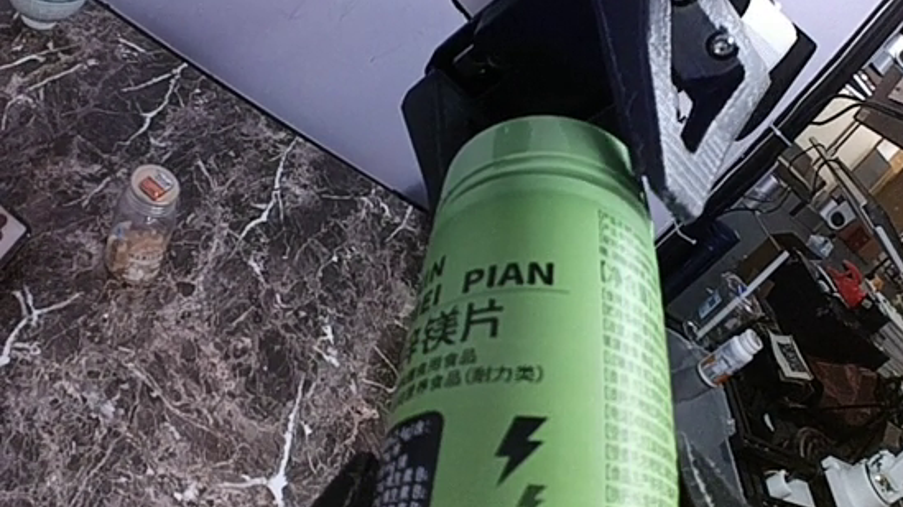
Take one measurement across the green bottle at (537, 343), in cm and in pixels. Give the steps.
True size ~ 4.3 cm
Opposite edges: (408, 343), (663, 343)
Size in pixels = 663 - 408 = 255 px
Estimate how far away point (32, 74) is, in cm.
42.4
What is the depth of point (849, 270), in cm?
359.3
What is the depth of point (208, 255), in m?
0.45
